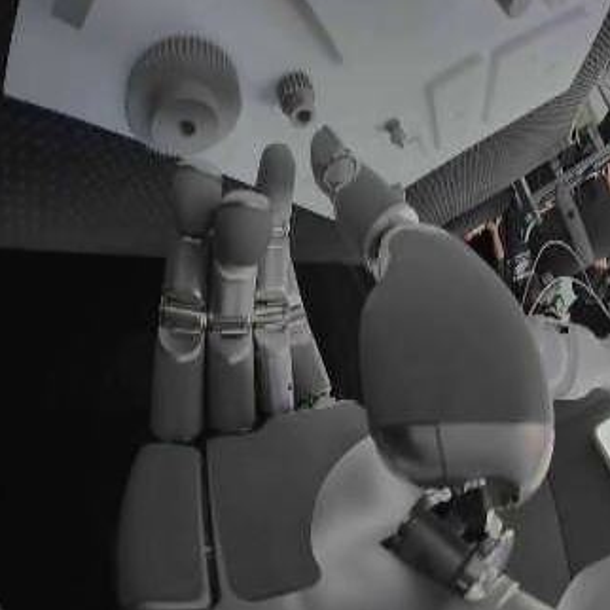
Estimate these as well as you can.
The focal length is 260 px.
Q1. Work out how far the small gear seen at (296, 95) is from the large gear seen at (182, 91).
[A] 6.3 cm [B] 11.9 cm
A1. A

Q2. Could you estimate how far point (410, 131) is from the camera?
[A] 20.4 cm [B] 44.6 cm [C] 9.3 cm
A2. A

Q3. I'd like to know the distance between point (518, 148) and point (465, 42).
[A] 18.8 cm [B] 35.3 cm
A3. B

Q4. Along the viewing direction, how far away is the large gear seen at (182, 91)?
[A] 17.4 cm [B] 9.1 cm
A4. B

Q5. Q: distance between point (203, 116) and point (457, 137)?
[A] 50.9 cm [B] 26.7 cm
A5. B

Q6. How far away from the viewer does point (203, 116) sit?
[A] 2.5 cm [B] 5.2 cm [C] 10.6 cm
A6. C

